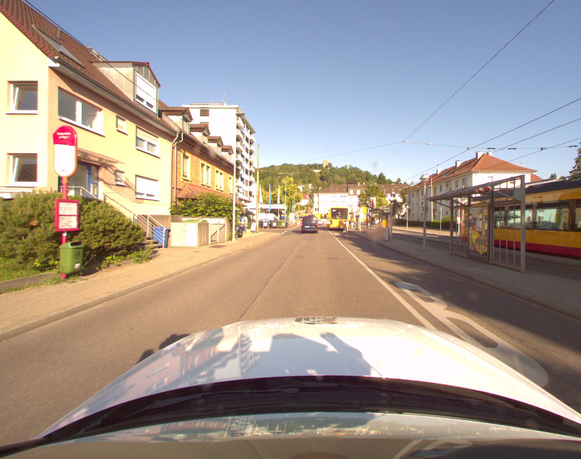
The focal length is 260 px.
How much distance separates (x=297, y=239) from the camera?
2209 cm

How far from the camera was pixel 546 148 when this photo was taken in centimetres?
1196

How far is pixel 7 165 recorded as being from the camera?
10897 mm

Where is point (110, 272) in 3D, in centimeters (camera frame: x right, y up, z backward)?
(-494, -116, -767)

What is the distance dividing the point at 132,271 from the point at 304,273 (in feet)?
16.2

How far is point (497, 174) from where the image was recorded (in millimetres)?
41615

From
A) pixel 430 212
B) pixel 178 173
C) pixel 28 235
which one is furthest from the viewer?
pixel 430 212

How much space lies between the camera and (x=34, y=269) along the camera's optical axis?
6.45 m

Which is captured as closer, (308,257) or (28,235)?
(28,235)

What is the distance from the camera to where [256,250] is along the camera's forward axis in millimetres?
14330

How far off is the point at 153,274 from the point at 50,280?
6.68 feet

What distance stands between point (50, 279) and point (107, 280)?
1.03m

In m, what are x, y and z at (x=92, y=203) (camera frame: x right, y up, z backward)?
(-5.48, 0.74, -7.69)

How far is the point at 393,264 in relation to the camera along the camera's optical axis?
350 inches

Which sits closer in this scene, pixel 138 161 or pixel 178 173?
pixel 138 161

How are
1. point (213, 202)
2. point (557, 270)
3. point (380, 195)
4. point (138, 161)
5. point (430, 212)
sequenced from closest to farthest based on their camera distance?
point (557, 270) < point (138, 161) < point (213, 202) < point (430, 212) < point (380, 195)

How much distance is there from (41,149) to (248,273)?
9750 millimetres

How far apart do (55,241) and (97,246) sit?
2.81ft

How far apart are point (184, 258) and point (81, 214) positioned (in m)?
3.99

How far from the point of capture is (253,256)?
12.0 m

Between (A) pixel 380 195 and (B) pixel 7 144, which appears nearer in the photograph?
(B) pixel 7 144

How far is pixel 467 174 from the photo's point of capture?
4401 cm

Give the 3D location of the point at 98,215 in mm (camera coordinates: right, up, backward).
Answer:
(-5129, 386, -7434)
